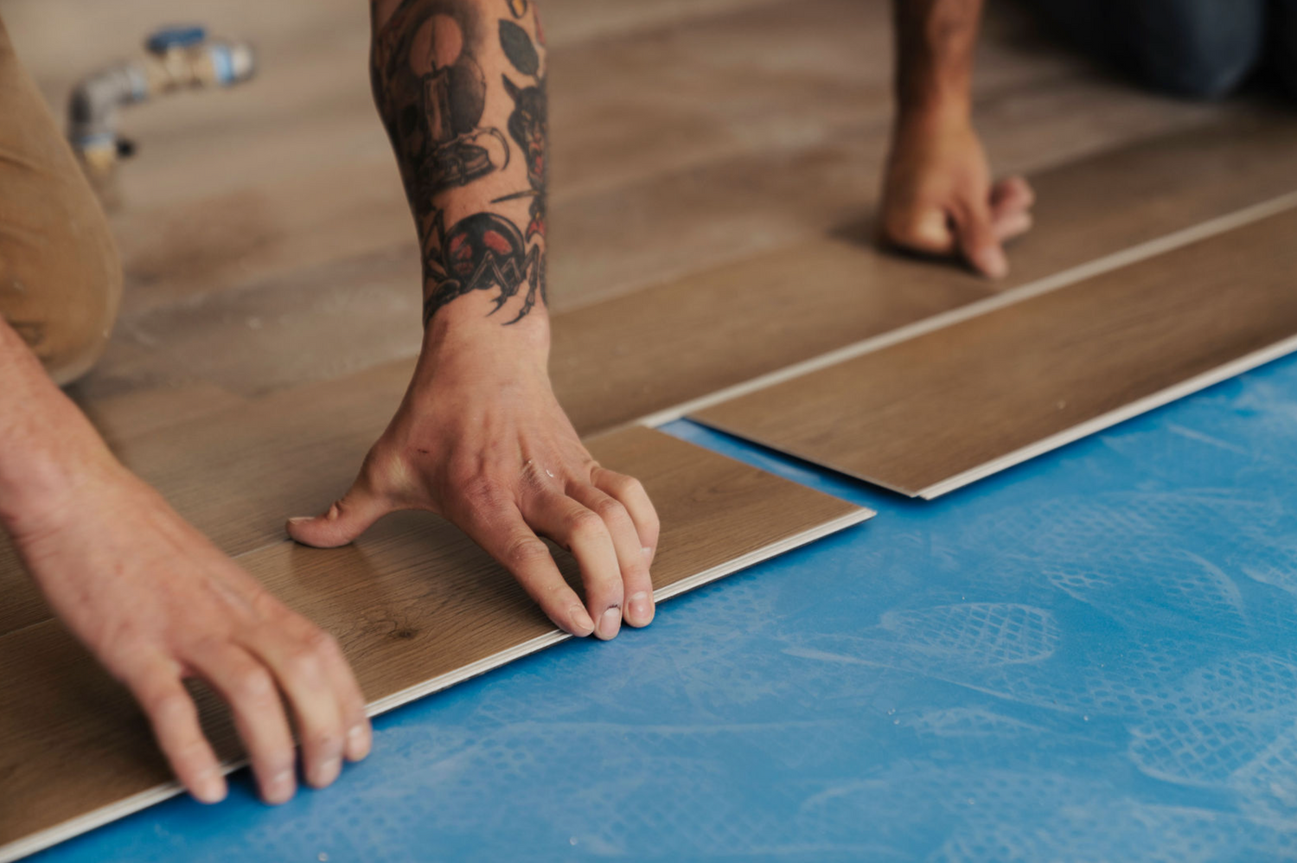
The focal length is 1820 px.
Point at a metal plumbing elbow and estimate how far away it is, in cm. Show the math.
Position in the image: (145, 85)
Opposite edges: (67, 137), (245, 41)
Size in the image = √((245 - 67)² + (137 - 41)²) = 202 px
Real size ≈ 14.0 cm
Distance = focal length · real size / size in the image = 1820 · 14.0 / 202 = 126.1 cm
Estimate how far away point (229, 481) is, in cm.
82.4
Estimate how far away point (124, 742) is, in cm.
63.8
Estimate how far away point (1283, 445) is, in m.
0.80
